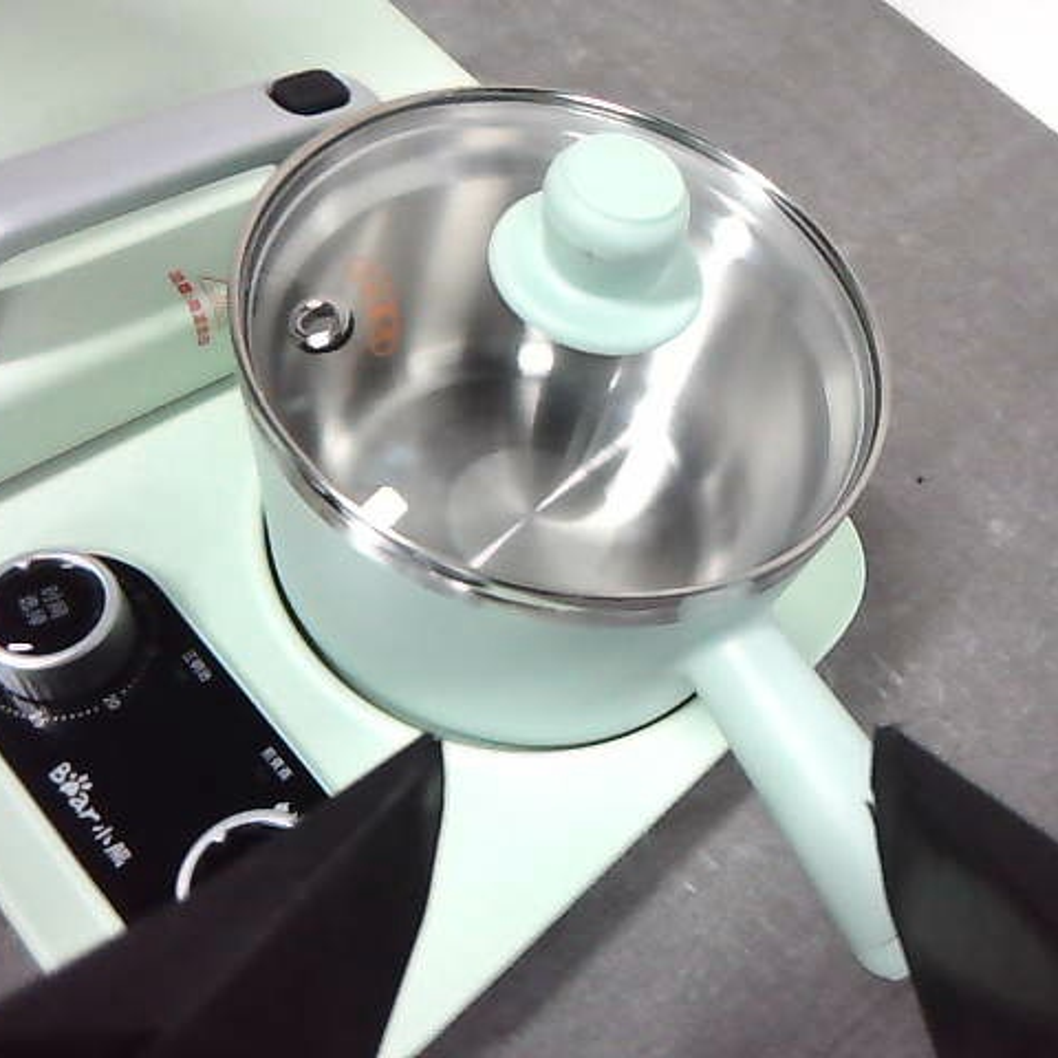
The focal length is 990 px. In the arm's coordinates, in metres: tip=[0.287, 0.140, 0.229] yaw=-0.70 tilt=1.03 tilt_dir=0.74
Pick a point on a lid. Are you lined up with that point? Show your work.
Lid: pixel (594, 223)
Spot straight below the gripper: (495, 1057)
Gap right in the image ≈ -0.011 m (measured in the arm's xy plane; from this camera angle, the point appears right of the landing spot)
Gap up in the image ≈ 0.120 m
Image right, in the arm's axes = (cos(yaw), sin(yaw)) = (cos(-0.70), sin(-0.70)) = (0.765, -0.644)
Image up, in the arm's axes = (-sin(yaw), cos(yaw)) = (0.644, 0.765)
Move = gap right · image right + gap up · image up = -0.011 · (0.765, -0.644) + 0.120 · (0.644, 0.765) = (0.069, 0.099) m
Goal = tip + move = (0.287, 0.140) + (0.069, 0.099) = (0.356, 0.239) m
Length of the move = √(0.069² + 0.099²) = 0.121 m
Lined up (within 0.02 m)? 0.121 ≥ 0.02, so no
